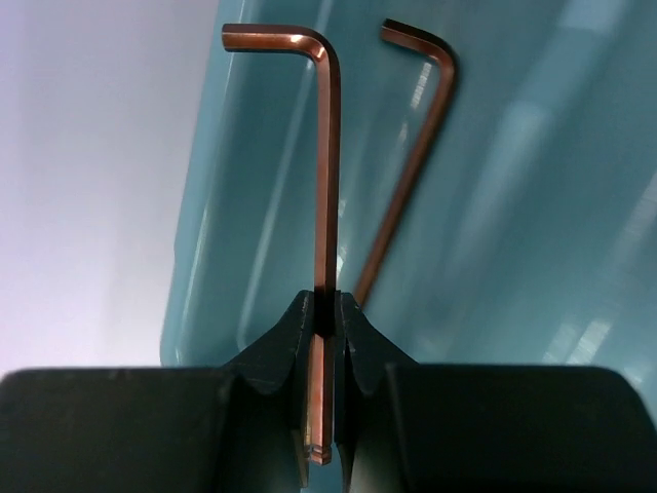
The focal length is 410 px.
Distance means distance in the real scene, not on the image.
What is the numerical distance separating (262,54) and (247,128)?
0.109ft

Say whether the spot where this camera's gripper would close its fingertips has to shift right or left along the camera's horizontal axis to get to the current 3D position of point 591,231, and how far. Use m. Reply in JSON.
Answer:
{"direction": "right", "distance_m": 0.109}

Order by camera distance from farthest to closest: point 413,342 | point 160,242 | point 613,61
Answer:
point 160,242
point 413,342
point 613,61

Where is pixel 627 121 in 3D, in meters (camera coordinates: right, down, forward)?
(0.114, -0.047, 0.151)

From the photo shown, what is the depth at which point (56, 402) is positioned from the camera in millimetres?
33

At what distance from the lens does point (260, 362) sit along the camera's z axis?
8.3cm

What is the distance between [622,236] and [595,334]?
1.66 inches

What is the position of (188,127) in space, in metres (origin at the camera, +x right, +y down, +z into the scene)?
(-0.088, -0.075, 0.258)

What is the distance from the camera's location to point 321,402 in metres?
0.144

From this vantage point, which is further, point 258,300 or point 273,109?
point 258,300

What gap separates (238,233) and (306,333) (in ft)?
0.380

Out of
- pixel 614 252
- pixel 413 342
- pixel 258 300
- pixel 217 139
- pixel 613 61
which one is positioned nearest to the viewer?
pixel 613 61

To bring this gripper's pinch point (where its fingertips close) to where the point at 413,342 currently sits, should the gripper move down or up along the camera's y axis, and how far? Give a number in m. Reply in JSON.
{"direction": "down", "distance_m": 0.031}

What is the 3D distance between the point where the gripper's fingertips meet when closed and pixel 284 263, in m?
0.091

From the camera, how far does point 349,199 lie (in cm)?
23.3

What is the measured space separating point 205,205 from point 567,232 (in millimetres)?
162

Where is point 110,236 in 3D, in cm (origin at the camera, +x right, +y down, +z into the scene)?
(-13.7, -0.5, 25.6)

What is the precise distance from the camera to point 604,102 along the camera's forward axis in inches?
5.70

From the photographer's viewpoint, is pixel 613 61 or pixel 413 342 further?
pixel 413 342

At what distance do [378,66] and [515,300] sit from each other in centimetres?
13.5

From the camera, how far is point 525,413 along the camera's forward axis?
0.031 meters

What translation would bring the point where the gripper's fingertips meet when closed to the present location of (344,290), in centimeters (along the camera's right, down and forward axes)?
(1.2, 0.7, 9.7)

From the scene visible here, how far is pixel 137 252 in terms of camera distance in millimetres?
270

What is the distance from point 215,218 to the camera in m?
0.200

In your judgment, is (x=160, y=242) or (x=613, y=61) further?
(x=160, y=242)

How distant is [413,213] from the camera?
0.214 meters

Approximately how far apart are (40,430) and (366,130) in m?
0.212
